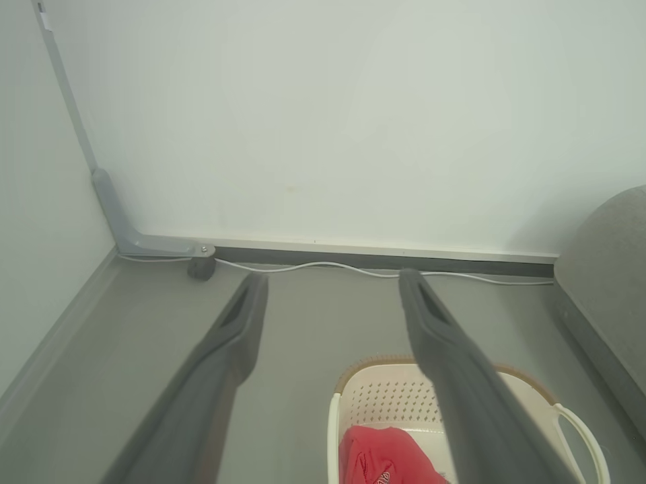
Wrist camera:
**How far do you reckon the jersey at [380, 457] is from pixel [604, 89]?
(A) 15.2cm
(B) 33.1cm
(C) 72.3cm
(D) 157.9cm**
C

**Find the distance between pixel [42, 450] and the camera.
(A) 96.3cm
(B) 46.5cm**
B

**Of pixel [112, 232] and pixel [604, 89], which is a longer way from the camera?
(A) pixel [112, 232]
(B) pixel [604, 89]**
A

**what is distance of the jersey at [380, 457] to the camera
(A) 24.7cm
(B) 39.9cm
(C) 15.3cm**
B

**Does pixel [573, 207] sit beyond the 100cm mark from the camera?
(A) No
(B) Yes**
A

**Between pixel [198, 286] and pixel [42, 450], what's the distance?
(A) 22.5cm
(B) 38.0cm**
B

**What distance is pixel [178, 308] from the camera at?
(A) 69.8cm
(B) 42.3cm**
A

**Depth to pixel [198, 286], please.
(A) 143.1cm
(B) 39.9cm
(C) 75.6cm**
C

